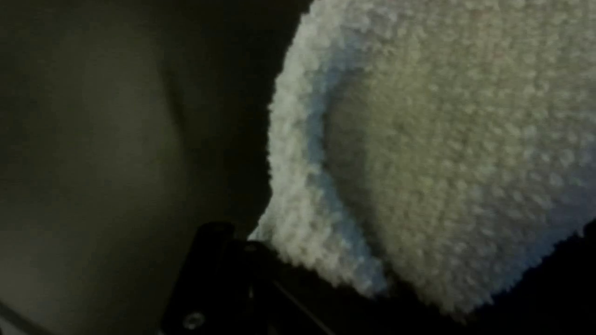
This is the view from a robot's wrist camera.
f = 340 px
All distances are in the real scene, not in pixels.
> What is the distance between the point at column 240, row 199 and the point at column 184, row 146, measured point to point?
Approx. 4.0 cm
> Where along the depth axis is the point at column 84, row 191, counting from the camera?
Approx. 19.7 cm
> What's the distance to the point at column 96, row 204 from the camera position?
Approx. 19.9 cm
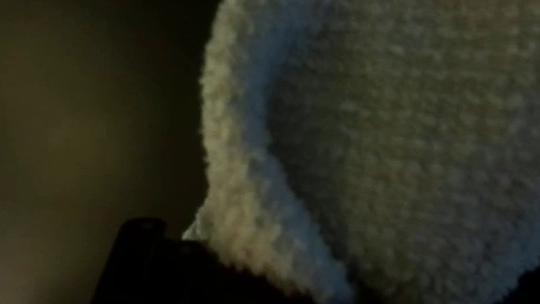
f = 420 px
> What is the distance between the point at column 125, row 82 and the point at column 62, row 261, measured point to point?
Approx. 13.9 cm
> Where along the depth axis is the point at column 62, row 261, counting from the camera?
Approx. 26.0 cm
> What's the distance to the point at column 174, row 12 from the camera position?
Approx. 17.4 cm
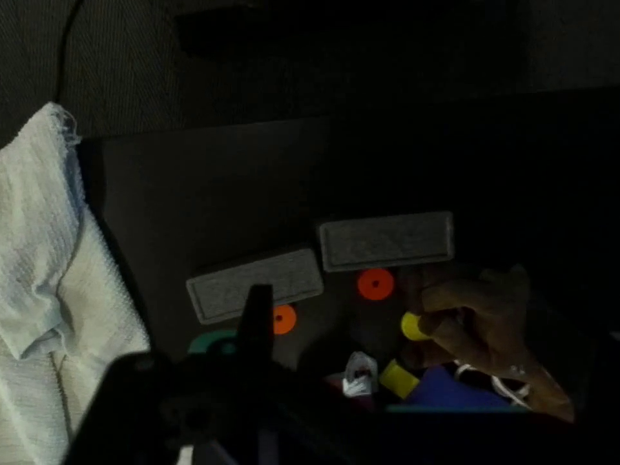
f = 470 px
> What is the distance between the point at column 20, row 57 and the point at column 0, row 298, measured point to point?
Approx. 92.5 cm
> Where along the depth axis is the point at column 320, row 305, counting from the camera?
Approx. 48.1 cm
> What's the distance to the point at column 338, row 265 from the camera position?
Approx. 44.6 cm
